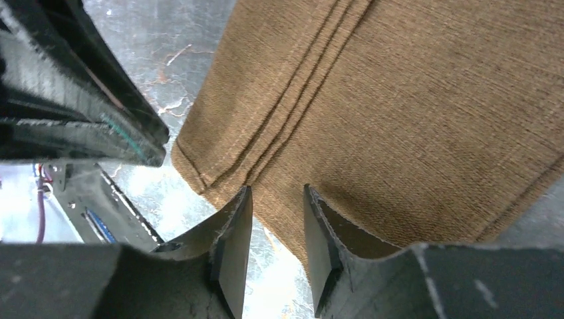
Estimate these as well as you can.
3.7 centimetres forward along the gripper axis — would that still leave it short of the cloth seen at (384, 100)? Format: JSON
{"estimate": false}

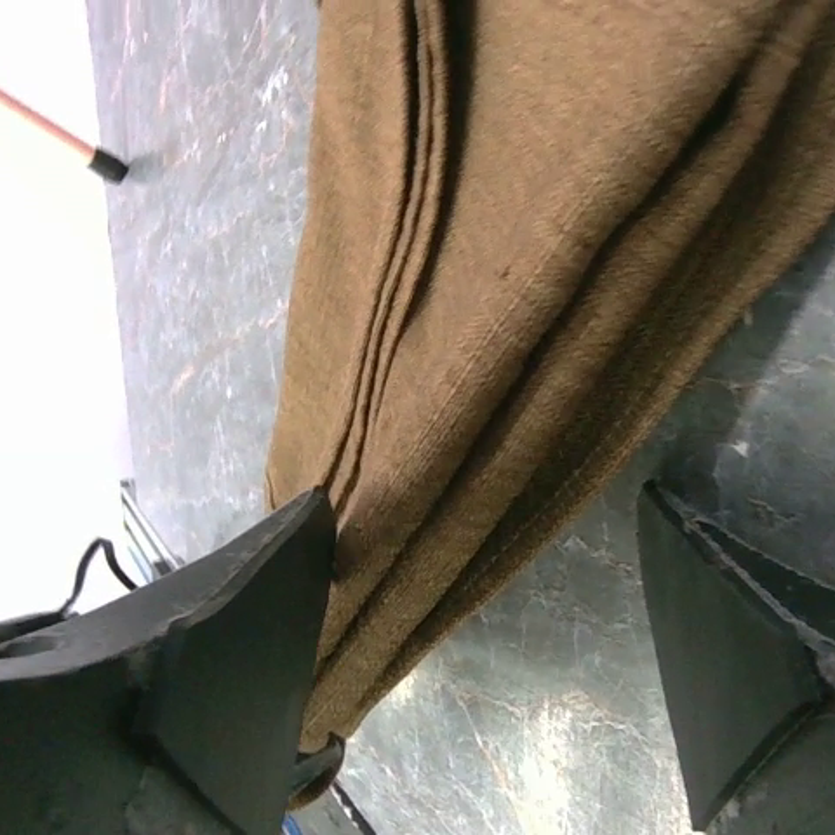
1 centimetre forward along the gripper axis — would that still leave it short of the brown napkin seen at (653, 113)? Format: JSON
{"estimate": true}

